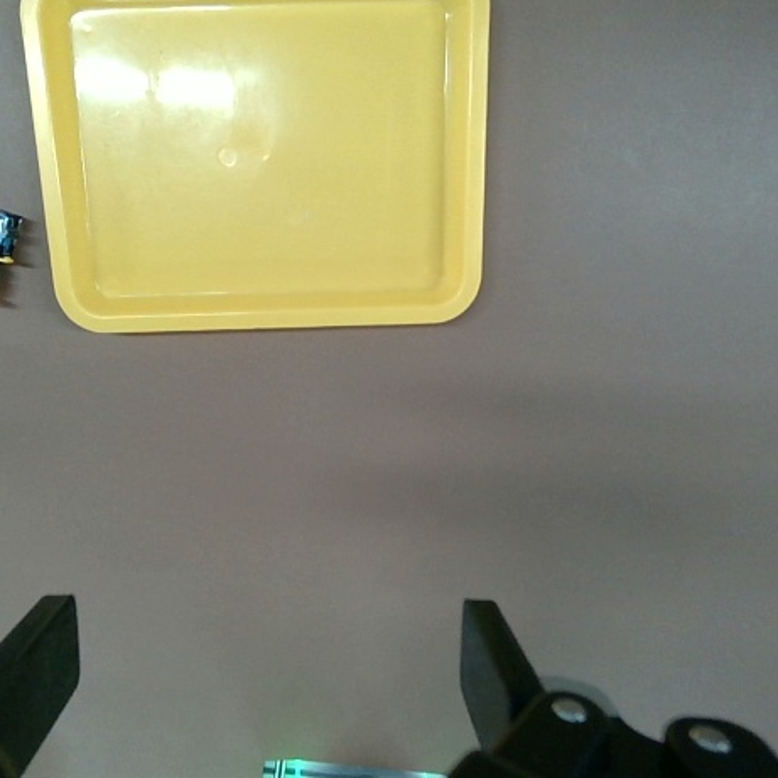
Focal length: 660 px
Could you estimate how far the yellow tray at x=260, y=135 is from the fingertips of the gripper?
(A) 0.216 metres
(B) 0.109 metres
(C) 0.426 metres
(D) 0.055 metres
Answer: (C)
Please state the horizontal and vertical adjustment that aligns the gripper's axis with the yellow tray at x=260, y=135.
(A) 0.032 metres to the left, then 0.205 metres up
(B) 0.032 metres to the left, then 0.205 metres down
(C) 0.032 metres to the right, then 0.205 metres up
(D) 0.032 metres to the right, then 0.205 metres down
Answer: (A)
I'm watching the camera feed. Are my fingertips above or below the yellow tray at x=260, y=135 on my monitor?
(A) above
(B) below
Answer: (B)
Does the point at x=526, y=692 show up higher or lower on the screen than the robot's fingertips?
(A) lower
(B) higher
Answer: (A)
